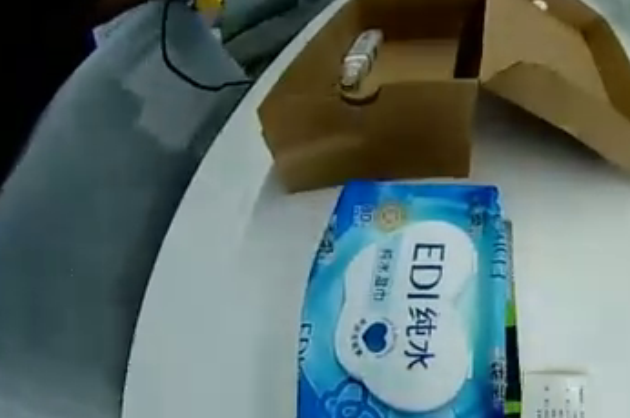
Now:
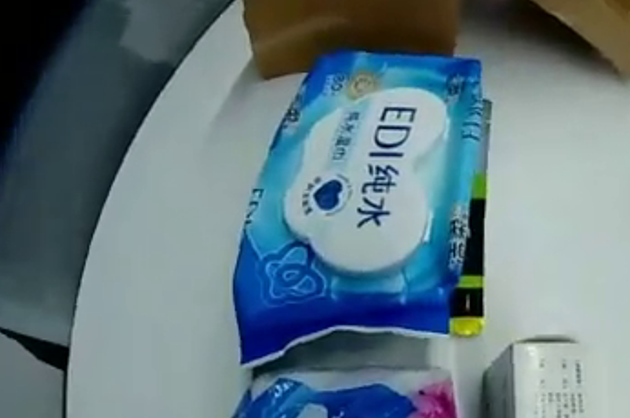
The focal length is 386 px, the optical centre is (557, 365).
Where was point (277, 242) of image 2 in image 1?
[332, 380]
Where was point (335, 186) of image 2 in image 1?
[381, 328]
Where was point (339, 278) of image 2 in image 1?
[395, 414]
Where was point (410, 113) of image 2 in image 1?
[440, 250]
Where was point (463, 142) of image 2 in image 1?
[492, 281]
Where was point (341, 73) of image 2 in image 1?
[368, 203]
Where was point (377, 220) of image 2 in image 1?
[424, 363]
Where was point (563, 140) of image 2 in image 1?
[581, 256]
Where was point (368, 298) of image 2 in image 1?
out of view
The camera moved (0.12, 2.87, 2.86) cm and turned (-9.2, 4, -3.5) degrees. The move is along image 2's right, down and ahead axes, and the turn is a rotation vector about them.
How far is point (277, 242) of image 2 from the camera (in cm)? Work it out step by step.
Match in image 1: (332, 380)
Lens distortion: too large to triangulate
Depth by eye ≈ 13.1 cm
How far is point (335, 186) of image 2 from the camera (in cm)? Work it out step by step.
Match in image 1: (381, 328)
Lens distortion: too large to triangulate
Depth by eye ≈ 14.0 cm
